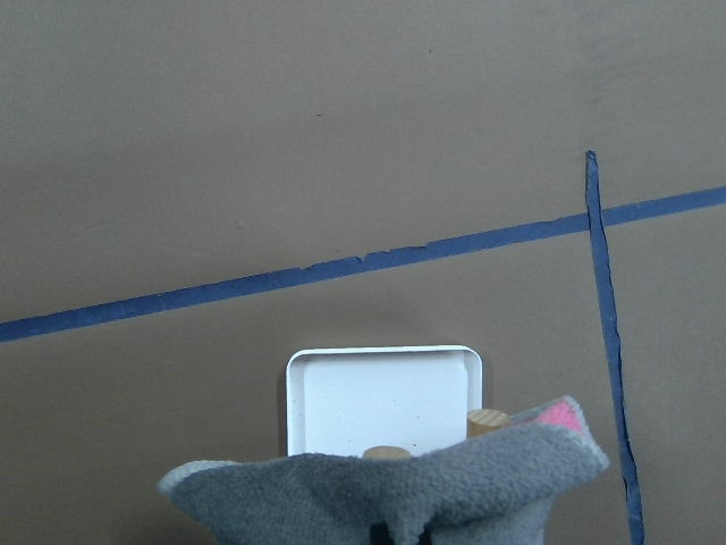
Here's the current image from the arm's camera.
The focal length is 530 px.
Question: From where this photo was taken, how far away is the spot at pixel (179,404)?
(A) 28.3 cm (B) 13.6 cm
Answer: (A)

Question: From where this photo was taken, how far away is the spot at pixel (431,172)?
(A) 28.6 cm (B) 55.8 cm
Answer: (A)

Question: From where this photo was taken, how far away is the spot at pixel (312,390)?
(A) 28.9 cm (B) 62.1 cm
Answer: (A)

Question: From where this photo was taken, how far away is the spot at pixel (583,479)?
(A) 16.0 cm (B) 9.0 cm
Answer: (A)

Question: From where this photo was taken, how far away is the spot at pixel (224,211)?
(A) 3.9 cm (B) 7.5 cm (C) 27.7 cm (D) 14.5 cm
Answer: (C)

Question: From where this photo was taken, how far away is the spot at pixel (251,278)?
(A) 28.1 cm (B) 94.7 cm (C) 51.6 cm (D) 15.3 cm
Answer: (A)

